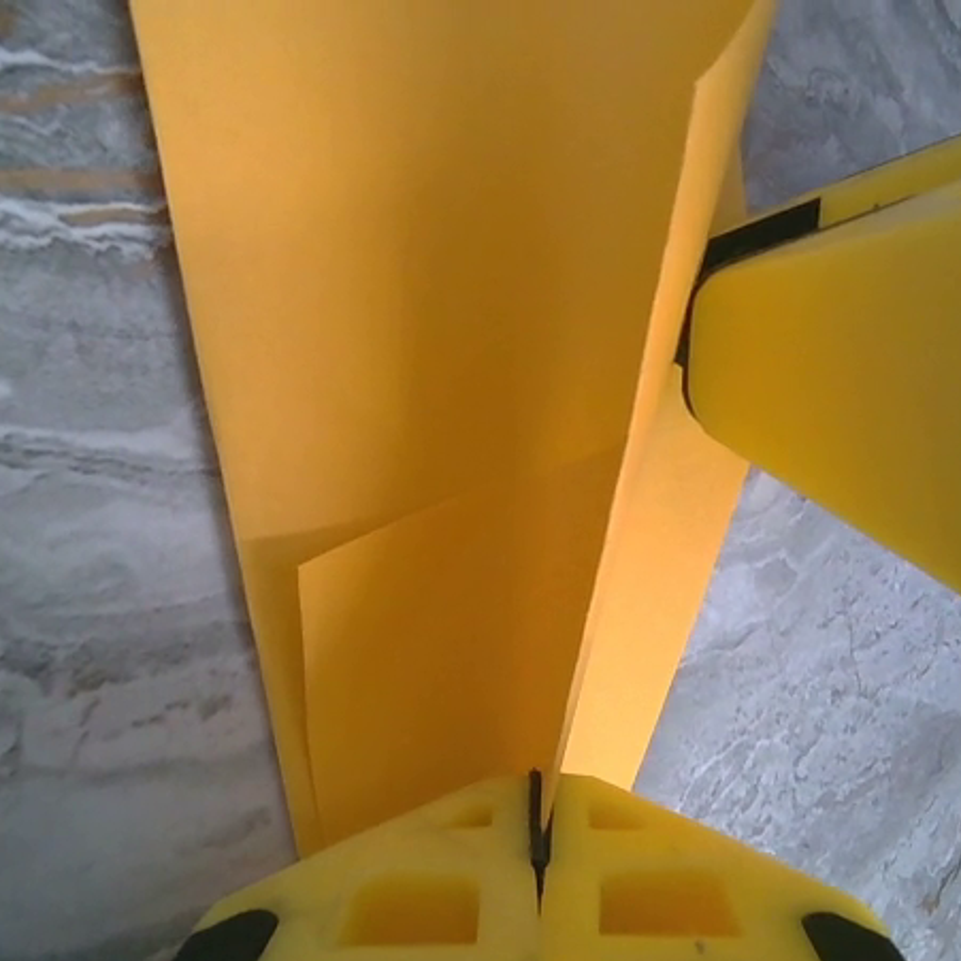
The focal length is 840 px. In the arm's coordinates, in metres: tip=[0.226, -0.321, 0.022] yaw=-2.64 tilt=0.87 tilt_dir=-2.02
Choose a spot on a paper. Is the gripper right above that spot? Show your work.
Paper: at (442, 207)
Spot straight below the gripper: (486, 808)
Gap right in the image ≈ -0.010 m
Gap up in the image ≈ 0.068 m
Image right, in the arm's axes = (cos(yaw), sin(yaw)) = (cos(-2.64), sin(-2.64)) = (-0.877, -0.481)
Image up, in the arm's axes = (-sin(yaw), cos(yaw)) = (0.481, -0.877)
Move = gap right × image right + gap up × image up = -0.010 × (-0.877, -0.481) + 0.068 × (0.481, -0.877) = (0.041, -0.055) m
Goal = tip + move = (0.226, -0.321) + (0.041, -0.055) = (0.267, -0.376) m
Distance to move = √(0.041² + (-0.055)²) = 0.069 m
Lined up (within 0.02 m)? 0.069 ≥ 0.02, so no
